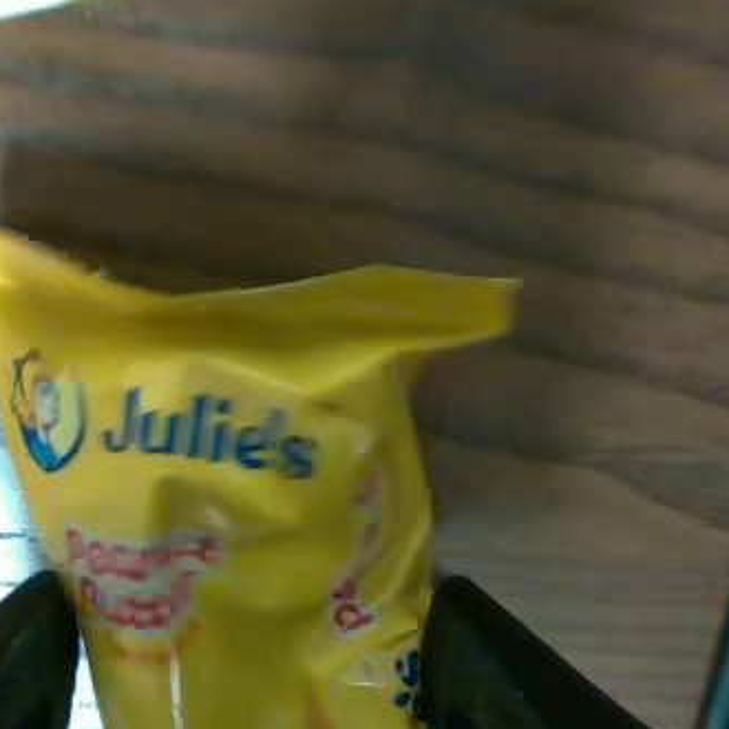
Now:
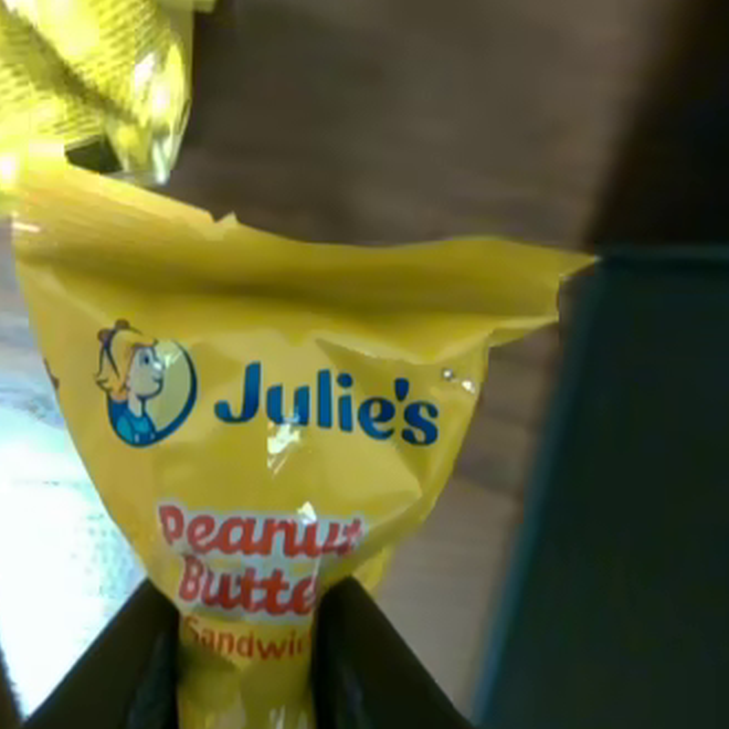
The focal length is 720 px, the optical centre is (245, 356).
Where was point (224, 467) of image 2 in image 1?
moved
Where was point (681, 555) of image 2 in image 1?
out of view
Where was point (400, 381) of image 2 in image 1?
moved
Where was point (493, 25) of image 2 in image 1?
out of view
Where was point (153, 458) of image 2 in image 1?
moved
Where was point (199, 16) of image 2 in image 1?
out of view
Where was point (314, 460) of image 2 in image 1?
moved
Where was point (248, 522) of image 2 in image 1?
moved
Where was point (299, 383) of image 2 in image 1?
moved
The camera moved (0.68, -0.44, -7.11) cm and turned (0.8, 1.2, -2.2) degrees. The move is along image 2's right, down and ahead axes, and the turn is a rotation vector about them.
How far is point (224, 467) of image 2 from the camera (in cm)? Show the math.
Same point in image 1: it moved, so can't triangulate
Depth by eye ≈ 7.8 cm
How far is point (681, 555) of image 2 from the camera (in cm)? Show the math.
Same point in image 1: out of view, so can't triangulate
Depth by eye ≈ 13.4 cm
